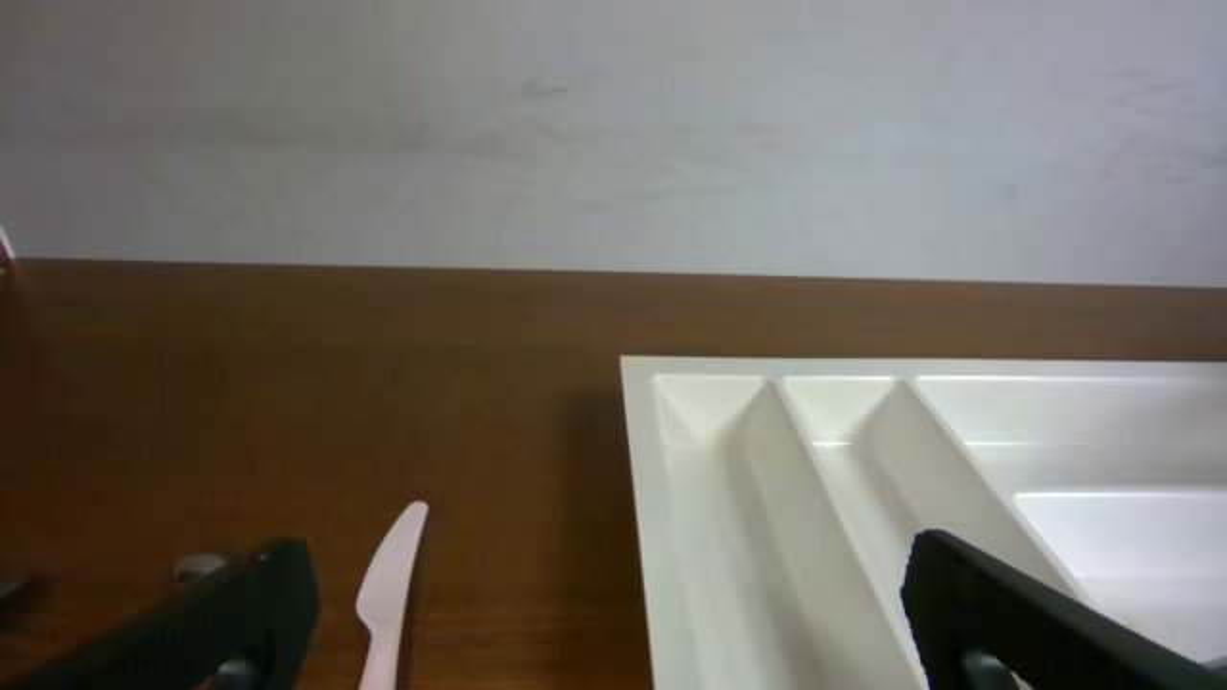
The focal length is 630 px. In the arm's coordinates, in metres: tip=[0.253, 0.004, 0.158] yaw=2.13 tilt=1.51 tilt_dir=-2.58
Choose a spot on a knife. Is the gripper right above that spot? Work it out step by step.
Knife: pixel (386, 585)
Going straight down, the gripper lands: below the image
Offset right in the image ≈ -0.097 m
Offset up in the image ≈ 0.126 m
Image right, in the arm's axes = (cos(yaw), sin(yaw)) = (cos(2.13), sin(2.13)) = (-0.531, 0.848)
Image up, in the arm's axes = (-sin(yaw), cos(yaw)) = (-0.848, -0.531)
Move = offset right × image right + offset up × image up = -0.097 × (-0.531, 0.848) + 0.126 × (-0.848, -0.531) = (-0.055, -0.149) m
Target = tip + move = (0.253, 0.004) + (-0.055, -0.149) = (0.198, -0.145) m
Length of the move = √((-0.055)² + (-0.149)²) = 0.159 m
Lined up (within 0.02 m)? 0.159 ≥ 0.02, so no
